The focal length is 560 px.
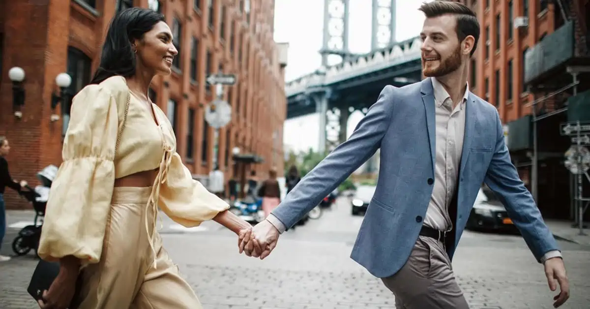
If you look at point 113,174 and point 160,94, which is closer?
point 113,174

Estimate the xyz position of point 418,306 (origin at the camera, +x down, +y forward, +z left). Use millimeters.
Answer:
(659, 2404, -533)

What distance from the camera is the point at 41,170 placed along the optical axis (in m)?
14.8

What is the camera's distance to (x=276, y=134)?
61.6 meters

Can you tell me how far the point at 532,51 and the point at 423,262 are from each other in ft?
70.0

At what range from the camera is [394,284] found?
2492mm

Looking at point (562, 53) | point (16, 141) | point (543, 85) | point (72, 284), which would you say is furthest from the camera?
point (543, 85)

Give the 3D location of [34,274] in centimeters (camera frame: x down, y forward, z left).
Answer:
(49, 228, 107)

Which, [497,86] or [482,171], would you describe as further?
[497,86]

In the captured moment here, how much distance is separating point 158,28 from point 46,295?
1272 mm

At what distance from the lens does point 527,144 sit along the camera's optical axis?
22.8 m

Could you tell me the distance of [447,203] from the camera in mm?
2623

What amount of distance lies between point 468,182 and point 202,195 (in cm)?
126

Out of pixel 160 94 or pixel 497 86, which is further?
pixel 497 86

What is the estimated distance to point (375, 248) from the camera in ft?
8.34

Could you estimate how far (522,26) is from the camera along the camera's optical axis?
24.3m

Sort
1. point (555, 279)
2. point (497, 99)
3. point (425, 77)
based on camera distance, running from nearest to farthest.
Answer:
point (555, 279)
point (425, 77)
point (497, 99)

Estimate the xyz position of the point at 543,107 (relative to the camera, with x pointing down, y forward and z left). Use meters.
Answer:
(-1.96, 22.89, -10.22)

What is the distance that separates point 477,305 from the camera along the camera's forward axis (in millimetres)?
5996

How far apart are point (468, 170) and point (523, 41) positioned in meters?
25.7

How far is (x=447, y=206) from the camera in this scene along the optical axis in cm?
264

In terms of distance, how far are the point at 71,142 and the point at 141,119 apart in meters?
0.32

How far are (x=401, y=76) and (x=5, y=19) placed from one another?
58470 mm
